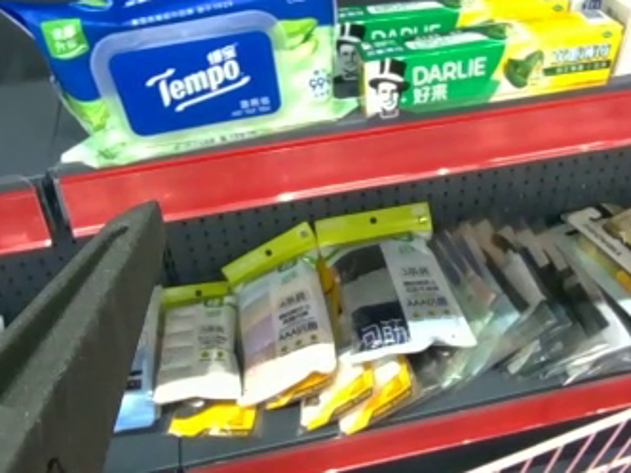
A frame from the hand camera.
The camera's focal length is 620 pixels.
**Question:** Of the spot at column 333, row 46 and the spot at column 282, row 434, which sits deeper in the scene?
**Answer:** the spot at column 282, row 434

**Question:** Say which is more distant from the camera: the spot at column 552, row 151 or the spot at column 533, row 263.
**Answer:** the spot at column 533, row 263

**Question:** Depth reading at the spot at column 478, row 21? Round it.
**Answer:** 17 in

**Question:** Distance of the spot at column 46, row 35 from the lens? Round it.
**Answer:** 14 in

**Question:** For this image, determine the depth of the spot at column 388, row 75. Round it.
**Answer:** 16 in

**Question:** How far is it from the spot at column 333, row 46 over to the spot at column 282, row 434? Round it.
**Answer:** 19 in

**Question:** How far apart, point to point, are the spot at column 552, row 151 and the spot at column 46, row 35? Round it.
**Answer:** 13 in

